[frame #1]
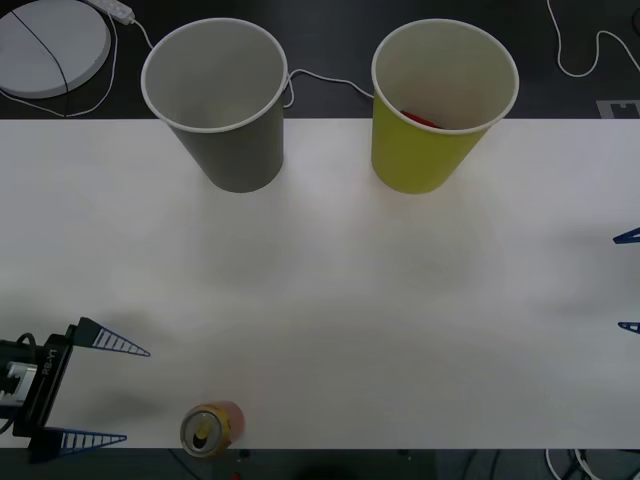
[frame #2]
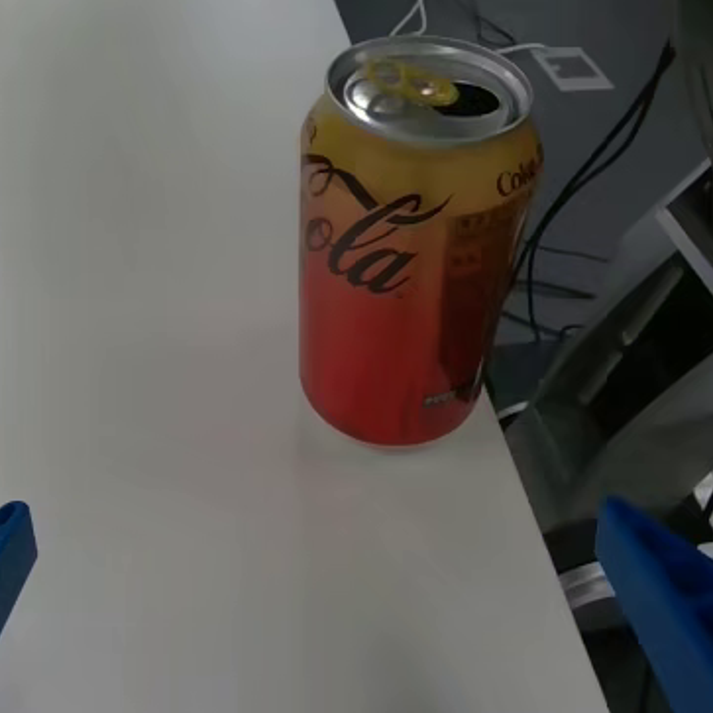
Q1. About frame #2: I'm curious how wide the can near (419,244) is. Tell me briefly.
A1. A gripper closing on the can near (419,244) needs an opening of about 0.062 m.

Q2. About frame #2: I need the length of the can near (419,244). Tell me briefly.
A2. The span of the can near (419,244) along its longest direction is 0.130 m.

